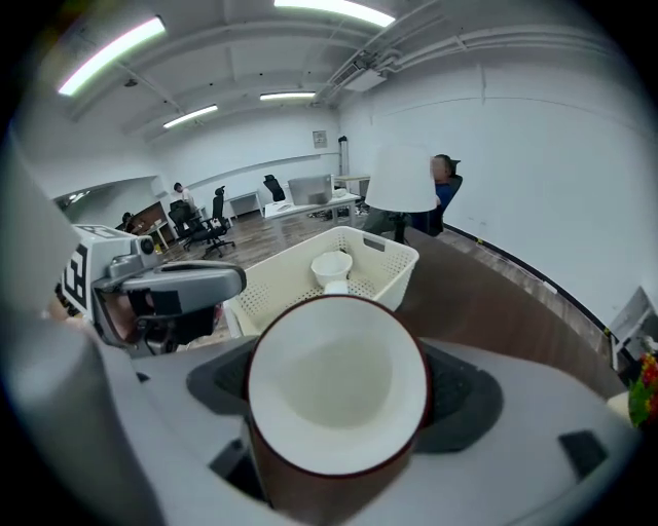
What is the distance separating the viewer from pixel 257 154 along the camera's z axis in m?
3.68

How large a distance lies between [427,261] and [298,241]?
2.18 meters

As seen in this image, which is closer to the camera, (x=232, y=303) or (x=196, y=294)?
(x=196, y=294)

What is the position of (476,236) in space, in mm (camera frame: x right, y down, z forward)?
(2157, -381, 1892)

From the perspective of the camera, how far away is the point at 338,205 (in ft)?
4.59

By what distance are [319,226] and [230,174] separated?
3.38 meters

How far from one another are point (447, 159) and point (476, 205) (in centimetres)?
125.5

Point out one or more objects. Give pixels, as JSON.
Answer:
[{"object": "mug", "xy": [336, 387]}]

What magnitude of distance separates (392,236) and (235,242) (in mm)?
3103

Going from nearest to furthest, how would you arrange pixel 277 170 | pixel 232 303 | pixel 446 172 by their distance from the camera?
pixel 232 303, pixel 446 172, pixel 277 170

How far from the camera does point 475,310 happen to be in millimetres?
309

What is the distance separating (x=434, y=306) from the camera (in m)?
0.35

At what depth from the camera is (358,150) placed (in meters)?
3.79

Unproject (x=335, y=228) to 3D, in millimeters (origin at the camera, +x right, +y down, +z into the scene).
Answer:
(-3, -96, 444)

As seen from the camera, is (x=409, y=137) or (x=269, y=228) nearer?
(x=409, y=137)

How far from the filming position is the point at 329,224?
2.93m

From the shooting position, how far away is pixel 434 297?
36.9cm

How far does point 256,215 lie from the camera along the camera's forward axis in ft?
14.12
